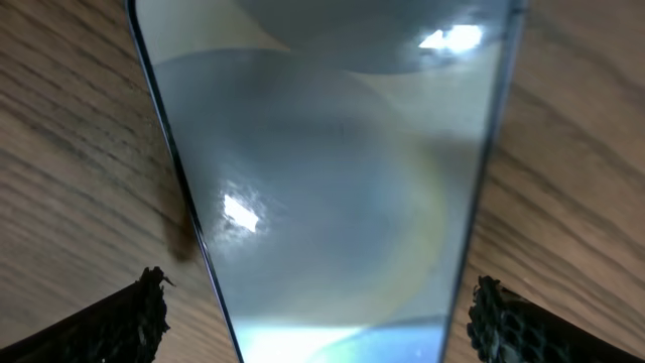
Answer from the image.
How should the TCP move vertically in its camera image, up or down, to point straight at the phone?
Answer: Up.
